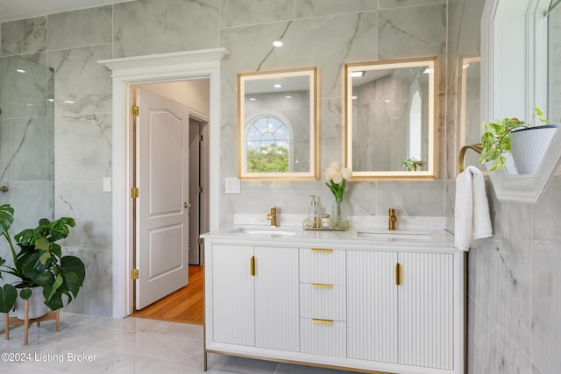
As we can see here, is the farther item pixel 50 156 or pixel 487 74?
pixel 50 156

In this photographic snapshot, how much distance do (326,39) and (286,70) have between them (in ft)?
1.15

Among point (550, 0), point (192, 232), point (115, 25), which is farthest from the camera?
point (192, 232)

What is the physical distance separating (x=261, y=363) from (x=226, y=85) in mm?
1972

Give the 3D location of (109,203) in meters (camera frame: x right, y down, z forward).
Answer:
(-1.45, 0.14, 2.75)

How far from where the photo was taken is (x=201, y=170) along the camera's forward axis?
4500 mm

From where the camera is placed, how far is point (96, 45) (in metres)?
2.76

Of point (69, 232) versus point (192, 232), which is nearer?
point (69, 232)

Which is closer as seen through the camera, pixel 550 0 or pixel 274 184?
pixel 550 0

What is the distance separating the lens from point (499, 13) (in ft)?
3.99

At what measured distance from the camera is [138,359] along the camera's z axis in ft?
6.97

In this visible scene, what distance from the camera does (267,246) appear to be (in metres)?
1.91

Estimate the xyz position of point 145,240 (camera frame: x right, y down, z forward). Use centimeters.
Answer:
(-123, 48, 294)

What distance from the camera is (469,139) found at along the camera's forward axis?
1611 mm

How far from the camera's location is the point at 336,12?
89.0 inches

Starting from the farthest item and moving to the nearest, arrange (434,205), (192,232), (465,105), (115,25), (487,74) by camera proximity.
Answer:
(192,232), (115,25), (434,205), (465,105), (487,74)

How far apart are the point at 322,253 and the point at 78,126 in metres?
2.40

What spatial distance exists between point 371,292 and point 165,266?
223cm

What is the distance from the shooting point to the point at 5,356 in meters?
2.15

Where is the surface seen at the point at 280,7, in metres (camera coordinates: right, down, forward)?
(0.00, -1.31, 2.36)

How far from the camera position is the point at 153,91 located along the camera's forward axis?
3252mm

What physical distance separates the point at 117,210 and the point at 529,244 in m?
2.74

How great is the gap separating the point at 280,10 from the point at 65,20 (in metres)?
1.94
